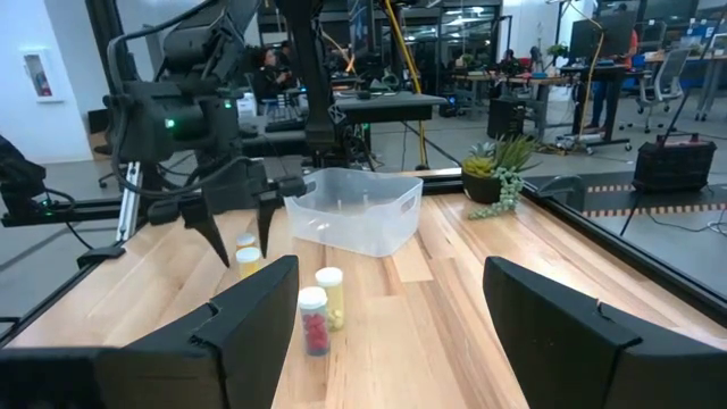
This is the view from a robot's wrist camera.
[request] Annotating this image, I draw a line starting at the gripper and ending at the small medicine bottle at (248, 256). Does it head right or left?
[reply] Left
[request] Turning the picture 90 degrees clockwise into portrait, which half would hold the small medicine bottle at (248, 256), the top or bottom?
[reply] Top
